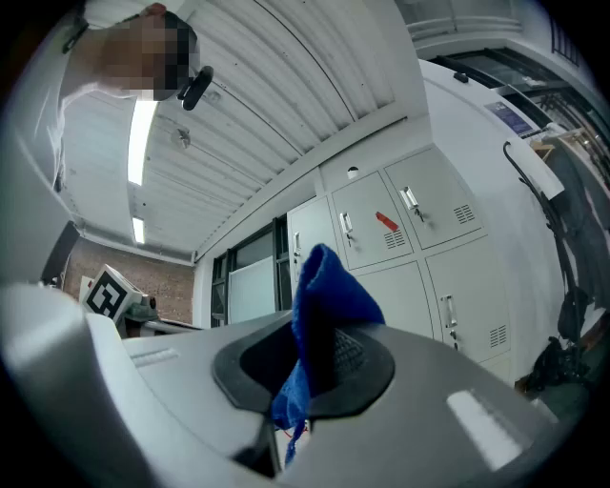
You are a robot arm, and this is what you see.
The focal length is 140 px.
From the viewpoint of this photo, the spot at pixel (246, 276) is 241 centimetres away.
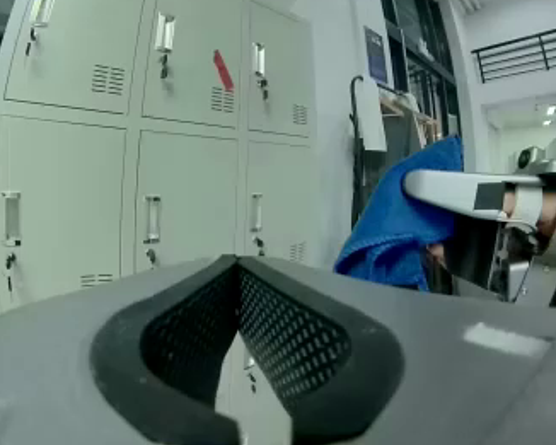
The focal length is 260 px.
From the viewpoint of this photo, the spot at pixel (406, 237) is 20 centimetres away.
